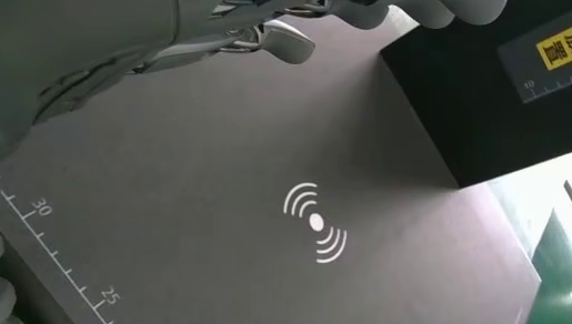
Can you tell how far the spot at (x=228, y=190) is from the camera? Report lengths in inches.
10.3
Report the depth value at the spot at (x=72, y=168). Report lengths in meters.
0.215
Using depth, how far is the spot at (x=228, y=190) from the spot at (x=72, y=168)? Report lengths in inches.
3.0
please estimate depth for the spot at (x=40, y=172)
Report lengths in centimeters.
20.6
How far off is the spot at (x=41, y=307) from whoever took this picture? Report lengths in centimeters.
19.4
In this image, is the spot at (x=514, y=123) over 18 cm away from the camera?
Yes.
